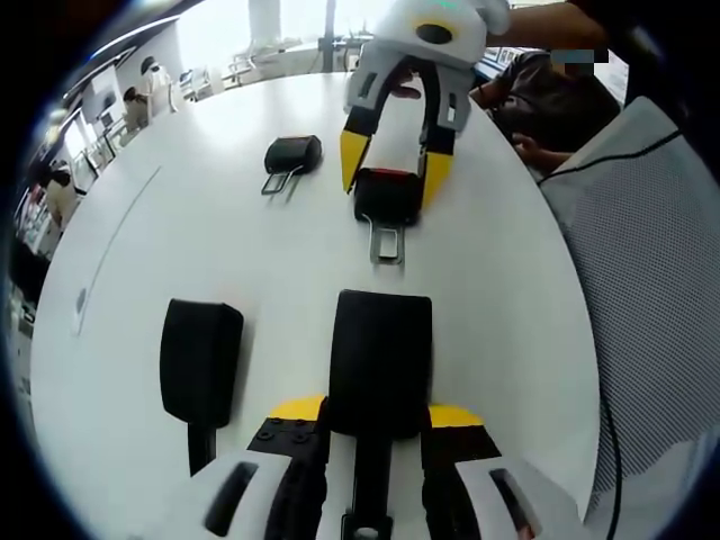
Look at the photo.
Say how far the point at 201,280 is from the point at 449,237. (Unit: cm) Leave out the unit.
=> 19.3
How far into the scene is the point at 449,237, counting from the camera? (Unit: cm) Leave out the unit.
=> 17.4
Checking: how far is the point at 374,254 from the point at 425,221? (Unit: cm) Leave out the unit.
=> 5.4
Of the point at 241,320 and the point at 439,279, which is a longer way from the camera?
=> point at 439,279
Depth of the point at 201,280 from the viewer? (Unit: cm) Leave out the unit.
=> 14.7
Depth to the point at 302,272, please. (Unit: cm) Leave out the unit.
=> 15.4
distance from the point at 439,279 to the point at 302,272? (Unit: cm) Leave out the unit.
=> 9.2
